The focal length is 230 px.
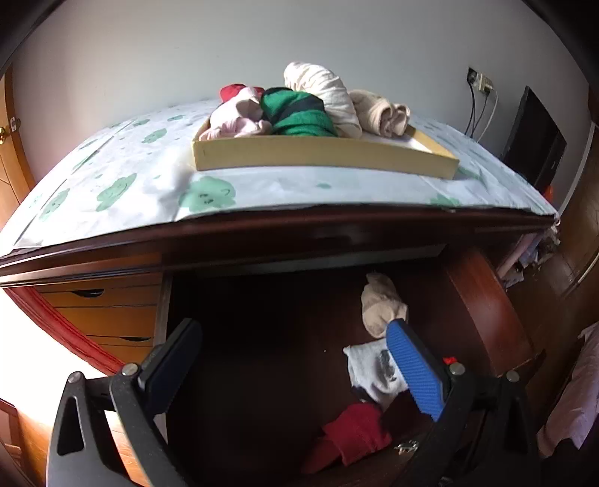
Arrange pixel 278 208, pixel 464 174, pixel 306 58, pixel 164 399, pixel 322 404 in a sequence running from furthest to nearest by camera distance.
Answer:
pixel 306 58 > pixel 464 174 > pixel 322 404 > pixel 278 208 > pixel 164 399

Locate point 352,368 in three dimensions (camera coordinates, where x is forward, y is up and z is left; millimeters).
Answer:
(215, -118, -62)

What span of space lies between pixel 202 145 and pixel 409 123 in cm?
50.5

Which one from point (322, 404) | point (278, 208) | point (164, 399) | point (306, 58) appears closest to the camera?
point (164, 399)

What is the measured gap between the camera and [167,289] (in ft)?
0.62

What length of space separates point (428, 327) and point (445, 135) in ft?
1.67

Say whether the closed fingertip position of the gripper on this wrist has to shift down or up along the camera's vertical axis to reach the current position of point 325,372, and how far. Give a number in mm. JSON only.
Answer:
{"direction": "down", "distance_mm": 91}

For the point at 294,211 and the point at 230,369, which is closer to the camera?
the point at 294,211

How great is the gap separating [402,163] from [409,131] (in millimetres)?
154

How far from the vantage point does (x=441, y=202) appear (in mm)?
179

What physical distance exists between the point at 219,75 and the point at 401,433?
814 millimetres

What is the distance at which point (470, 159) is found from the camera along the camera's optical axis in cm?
32.5

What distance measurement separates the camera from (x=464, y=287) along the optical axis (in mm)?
291

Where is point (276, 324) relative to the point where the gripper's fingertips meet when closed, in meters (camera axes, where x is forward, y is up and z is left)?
(0.128, -0.045, 0.019)

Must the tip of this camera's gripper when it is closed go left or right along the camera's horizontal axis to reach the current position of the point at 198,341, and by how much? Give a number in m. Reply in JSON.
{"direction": "left", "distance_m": 0.045}

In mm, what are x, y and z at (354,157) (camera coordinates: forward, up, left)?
(205, 97, -60)

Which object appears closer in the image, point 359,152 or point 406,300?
point 359,152

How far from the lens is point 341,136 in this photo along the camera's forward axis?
273 millimetres

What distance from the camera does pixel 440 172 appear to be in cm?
22.4

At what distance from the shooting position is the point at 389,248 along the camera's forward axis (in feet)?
0.65

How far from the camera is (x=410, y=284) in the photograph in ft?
1.02

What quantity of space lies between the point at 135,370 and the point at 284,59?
0.71 meters

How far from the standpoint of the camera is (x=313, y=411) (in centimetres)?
19.4

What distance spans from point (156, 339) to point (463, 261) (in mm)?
412

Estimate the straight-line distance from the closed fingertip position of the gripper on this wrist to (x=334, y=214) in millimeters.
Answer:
77

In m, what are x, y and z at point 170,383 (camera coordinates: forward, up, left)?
(0.069, -0.049, 0.047)

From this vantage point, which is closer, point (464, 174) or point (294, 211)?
point (294, 211)
